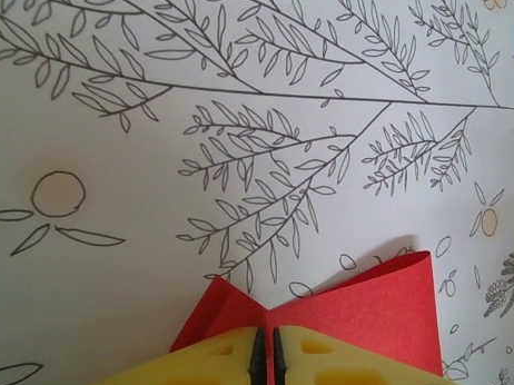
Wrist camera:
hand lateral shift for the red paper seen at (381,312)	right: 3.0 cm
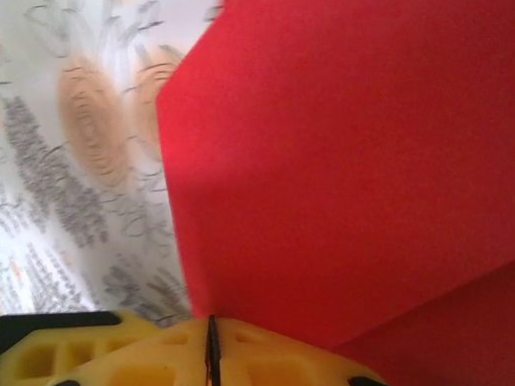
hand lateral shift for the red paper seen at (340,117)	right: 1.9 cm
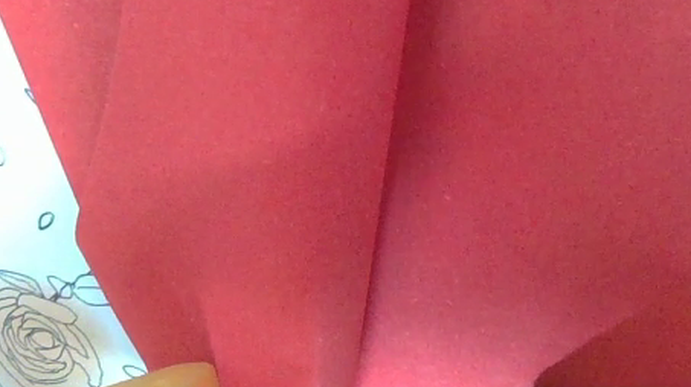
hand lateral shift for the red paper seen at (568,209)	right: 1.7 cm
